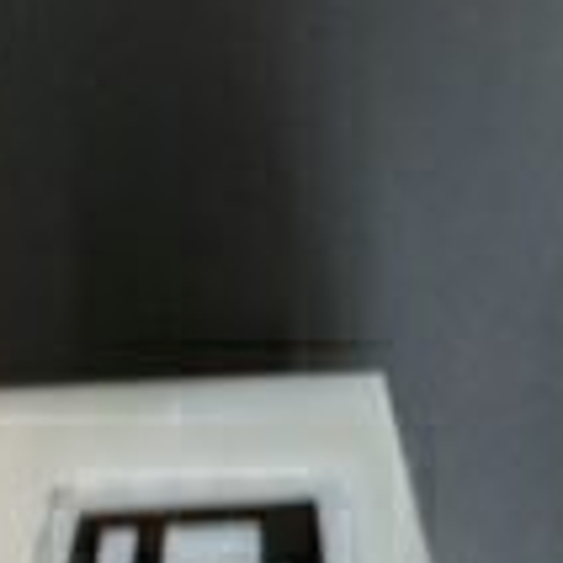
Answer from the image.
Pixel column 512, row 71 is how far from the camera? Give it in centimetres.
9.4
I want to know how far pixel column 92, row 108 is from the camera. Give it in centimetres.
9.1
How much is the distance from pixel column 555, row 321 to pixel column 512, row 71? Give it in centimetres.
1.7
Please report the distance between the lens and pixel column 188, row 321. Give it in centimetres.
9.5
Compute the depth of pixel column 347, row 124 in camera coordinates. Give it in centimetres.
9.3
